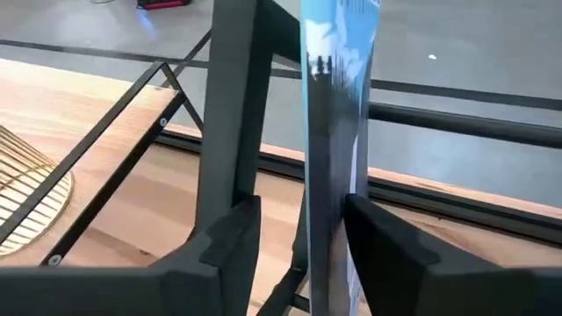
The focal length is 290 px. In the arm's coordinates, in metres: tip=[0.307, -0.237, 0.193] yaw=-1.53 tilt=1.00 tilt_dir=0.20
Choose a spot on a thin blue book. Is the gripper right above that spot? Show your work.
Thin blue book: pixel (338, 132)
Going straight down, the gripper lands at: (342, 299)
Offset right in the picture ≈ 0.014 m
Offset up in the picture ≈ 0.009 m
Picture right, in the arm's axes = (cos(yaw), sin(yaw)) = (cos(-1.53), sin(-1.53)) = (0.041, -0.999)
Picture up, in the arm's axes = (-sin(yaw), cos(yaw)) = (0.999, 0.041)
Move = offset right × picture right + offset up × picture up = 0.014 × (0.041, -0.999) + 0.009 × (0.999, 0.041) = (0.010, -0.014) m
New position = tip + move = (0.307, -0.237) + (0.010, -0.014) = (0.317, -0.251) m
Distance to move = √(0.010² + (-0.014)²) = 0.017 m
Lined up (within 0.02 m)? 0.017 < 0.02, so yes
